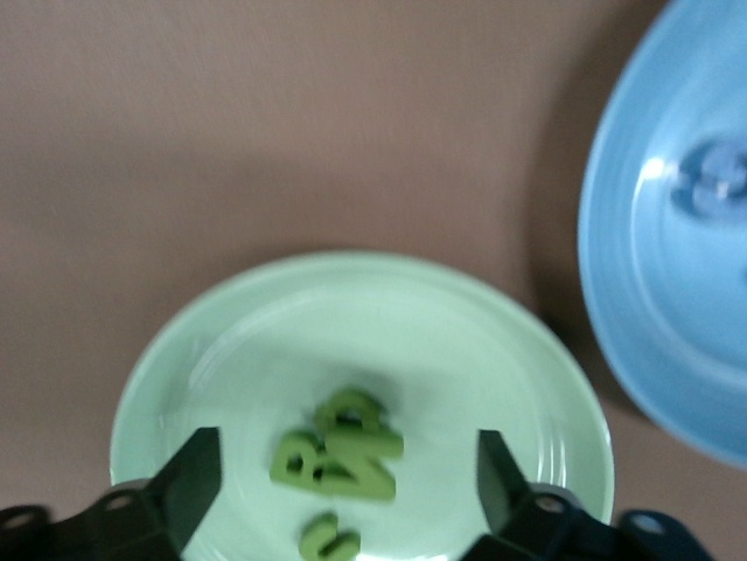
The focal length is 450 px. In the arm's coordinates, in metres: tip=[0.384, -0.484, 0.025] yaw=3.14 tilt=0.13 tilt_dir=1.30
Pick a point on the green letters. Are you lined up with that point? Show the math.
Green letters: at (339, 451)
Going straight down, the gripper lands at: (353, 429)
Gap right in the image ≈ -0.006 m
Gap up in the image ≈ -0.009 m
Image right, in the arm's axes = (cos(yaw), sin(yaw)) = (cos(3.14), sin(3.14)) = (-1.000, 0.002)
Image up, in the arm's axes = (-sin(yaw), cos(yaw)) = (-0.002, -1.000)
Move = gap right × image right + gap up × image up = -0.006 × (-1.000, 0.002) + (-0.009) × (-0.002, -1.000) = (0.006, 0.009) m
New position = tip + move = (0.384, -0.484) + (0.006, 0.009) = (0.390, -0.475) m
Distance to move = √(0.006² + 0.009²) = 0.011 m
Lined up (within 0.02 m)? 0.011 < 0.02, so yes
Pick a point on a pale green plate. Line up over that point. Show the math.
Pale green plate: at (235, 350)
Going straight down, the gripper lands at: (353, 429)
Gap right in the image ≈ -0.048 m
Gap up in the image ≈ 0.031 m
Image right, in the arm's axes = (cos(yaw), sin(yaw)) = (cos(3.14), sin(3.14)) = (-1.000, 0.002)
Image up, in the arm's axes = (-sin(yaw), cos(yaw)) = (-0.002, -1.000)
Move = gap right × image right + gap up × image up = -0.048 × (-1.000, 0.002) + 0.031 × (-0.002, -1.000) = (0.048, -0.031) m
New position = tip + move = (0.384, -0.484) + (0.048, -0.031) = (0.432, -0.515) m
Distance to move = √(0.048² + (-0.031)²) = 0.057 m
Already lined up (within 0.02 m)? 0.057 ≥ 0.02, so no
